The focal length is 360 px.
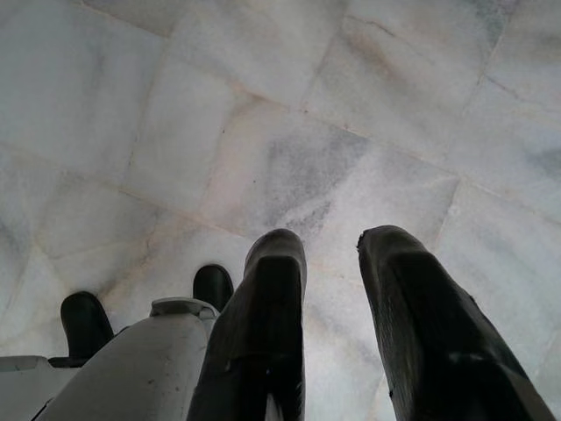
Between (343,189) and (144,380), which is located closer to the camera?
(144,380)

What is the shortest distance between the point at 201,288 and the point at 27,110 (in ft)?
1.442

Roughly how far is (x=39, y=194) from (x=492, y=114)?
813 mm

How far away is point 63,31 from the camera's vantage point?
0.621 m

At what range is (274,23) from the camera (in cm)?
62.4

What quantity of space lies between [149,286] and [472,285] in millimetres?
567

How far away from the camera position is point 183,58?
62.2 cm

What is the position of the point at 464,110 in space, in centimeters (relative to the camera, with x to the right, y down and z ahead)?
(32.8, -17.2, 62.4)

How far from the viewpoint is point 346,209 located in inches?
24.39

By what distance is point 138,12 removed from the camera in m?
0.624

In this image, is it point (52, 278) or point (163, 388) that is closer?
point (163, 388)

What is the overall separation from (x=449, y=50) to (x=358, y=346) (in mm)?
549

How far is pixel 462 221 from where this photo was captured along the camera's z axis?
0.621 meters

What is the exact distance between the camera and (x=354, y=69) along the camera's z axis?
2.048 ft

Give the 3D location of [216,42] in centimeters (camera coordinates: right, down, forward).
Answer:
(-11.5, -29.3, 62.3)

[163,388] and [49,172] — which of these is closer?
[163,388]

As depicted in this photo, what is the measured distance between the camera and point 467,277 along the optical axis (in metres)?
0.619

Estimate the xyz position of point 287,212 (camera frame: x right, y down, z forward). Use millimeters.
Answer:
(13, 10, 618)

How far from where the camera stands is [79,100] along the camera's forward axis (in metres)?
0.618

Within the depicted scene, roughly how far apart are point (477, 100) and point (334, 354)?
0.517m

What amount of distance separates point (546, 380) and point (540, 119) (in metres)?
0.463
